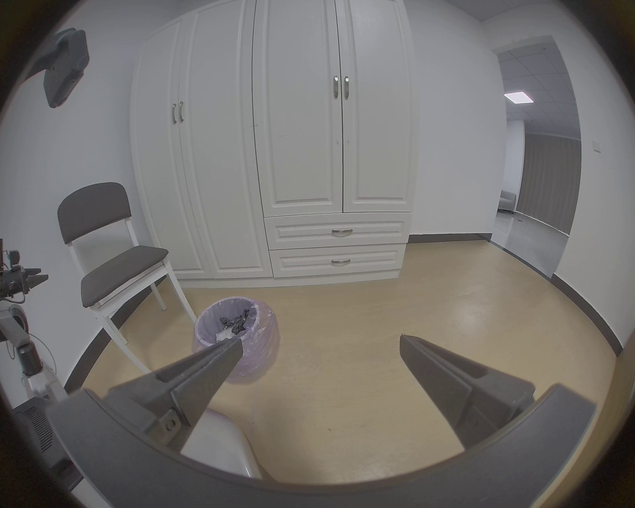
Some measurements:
Of the two, point (188,256) and point (178,211), the one nearest the camera is point (178,211).
Between point (320,134) and point (355,313), the nearer to the camera turns out to be point (320,134).
Relative to the camera, point (343,257) sits at a depth of 972 millimeters.
